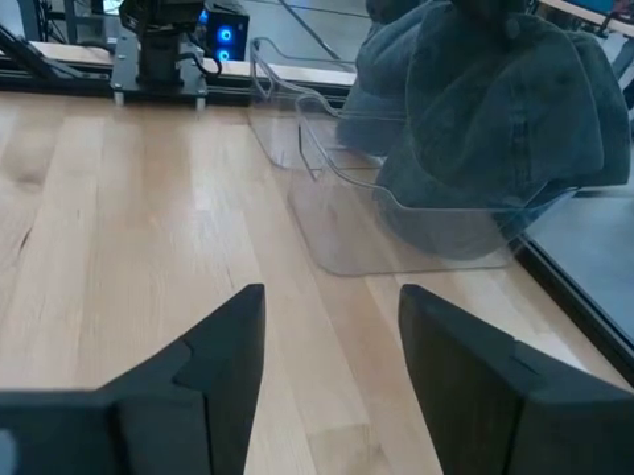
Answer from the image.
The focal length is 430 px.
Q: How far into the scene is the point at (466, 205), counting from the camera? A rough figure will do.
A: 16 in
Q: Order the point at (600, 184) and the point at (263, 438) by distance to the camera: which is closest?
A: the point at (263, 438)
Q: Tell me the distance from the viewpoint to the point at (620, 275). A rough figure will do.
A: 85 in
Q: camera-to-point at (74, 122) minus camera-to-point at (385, 368)? A rough figure will do.
A: 7 in
Q: How far back from the lens is the point at (394, 440)? A rough figure will do.
A: 11 in
